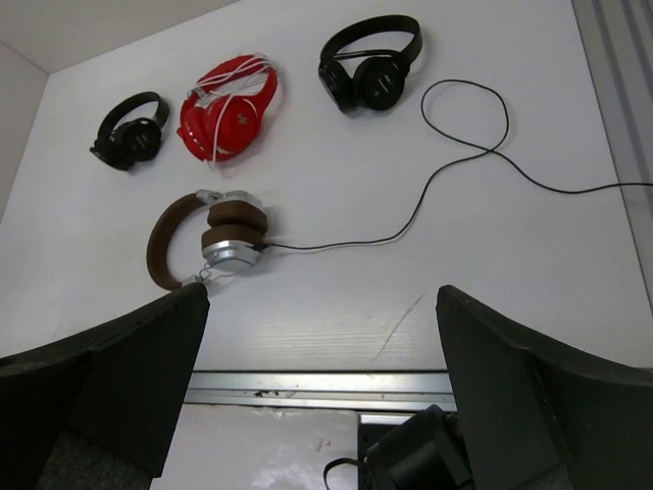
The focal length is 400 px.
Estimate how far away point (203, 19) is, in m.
0.81
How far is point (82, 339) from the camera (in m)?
0.09
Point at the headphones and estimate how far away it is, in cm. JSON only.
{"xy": [374, 89], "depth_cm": 53.3}
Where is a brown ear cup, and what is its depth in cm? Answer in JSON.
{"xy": [232, 211], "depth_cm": 52.1}
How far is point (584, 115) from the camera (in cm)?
46.2
